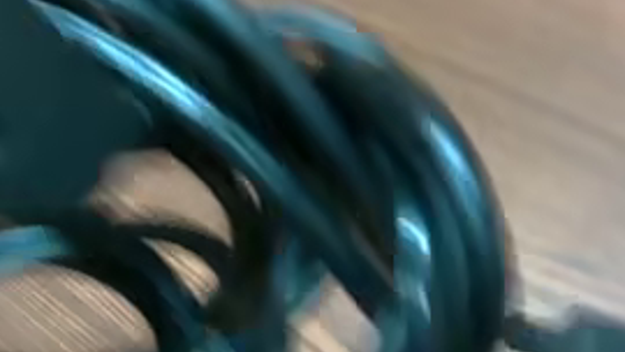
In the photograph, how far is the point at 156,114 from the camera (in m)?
0.087

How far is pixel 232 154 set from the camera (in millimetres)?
86

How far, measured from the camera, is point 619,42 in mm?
534

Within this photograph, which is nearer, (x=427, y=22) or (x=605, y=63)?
(x=605, y=63)

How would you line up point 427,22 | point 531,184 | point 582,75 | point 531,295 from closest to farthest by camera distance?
1. point 531,295
2. point 531,184
3. point 582,75
4. point 427,22

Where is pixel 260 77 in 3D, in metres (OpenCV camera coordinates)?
(-0.006, -0.011, 0.084)

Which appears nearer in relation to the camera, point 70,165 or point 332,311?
point 70,165

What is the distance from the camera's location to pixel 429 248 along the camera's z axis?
8.1 centimetres

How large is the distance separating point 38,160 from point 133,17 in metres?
0.020

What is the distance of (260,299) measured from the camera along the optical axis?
11.0 centimetres

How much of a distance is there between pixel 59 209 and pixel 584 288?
1.328ft

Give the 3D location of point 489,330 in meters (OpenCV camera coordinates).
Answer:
(0.019, 0.016, 0.080)

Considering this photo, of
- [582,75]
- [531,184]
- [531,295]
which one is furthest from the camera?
[582,75]

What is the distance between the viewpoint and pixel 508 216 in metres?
0.472

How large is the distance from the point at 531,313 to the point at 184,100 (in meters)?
0.389

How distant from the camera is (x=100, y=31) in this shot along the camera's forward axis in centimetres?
8.5

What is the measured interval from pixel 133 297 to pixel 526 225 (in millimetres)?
393

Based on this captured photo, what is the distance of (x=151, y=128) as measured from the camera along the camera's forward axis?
89 mm

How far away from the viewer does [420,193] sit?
82mm

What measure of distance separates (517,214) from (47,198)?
0.416 m

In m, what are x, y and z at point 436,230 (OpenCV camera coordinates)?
(0.013, 0.006, 0.080)

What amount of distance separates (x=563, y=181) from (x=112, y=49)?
43.5 centimetres
